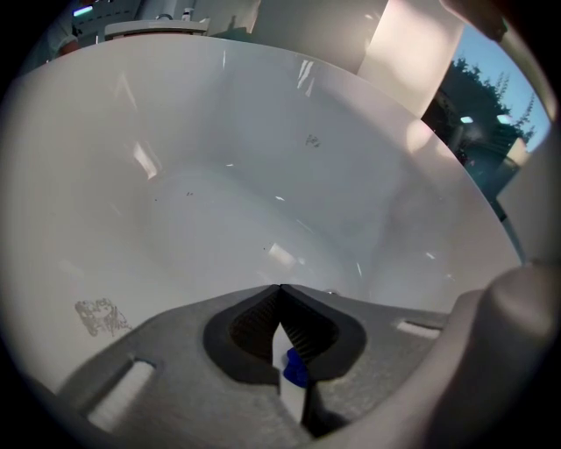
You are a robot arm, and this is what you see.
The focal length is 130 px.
(1) Please tell me the depth of the point at 354,213 as seen from the camera. (Unit: inches)
Solution: 13.8 inches.
(2) What is the Euclidean distance between the point at 354,213 and the point at 230,198 (inches)?
Solution: 14.5 inches.
(3) Of the two, the point at 217,154 and the point at 162,281, which one is farther back?
Solution: The point at 217,154.
(4) Could you estimate how far the point at 162,162 is from the camera (inches)?
Solution: 14.1 inches.
(5) What's the depth to the point at 194,193 (inches)?
Solution: 14.8 inches.
(6) Now find how far the point at 162,281 is from the point at 162,162. (Unit: inches)
Solution: 15.5 inches.
(7) Depth reading at the point at 197,238 (inches)?
Solution: 12.9 inches.
(8) Straight-line distance, the point at 194,193 to the point at 197,238 (inches)?
Solution: 6.0 inches.
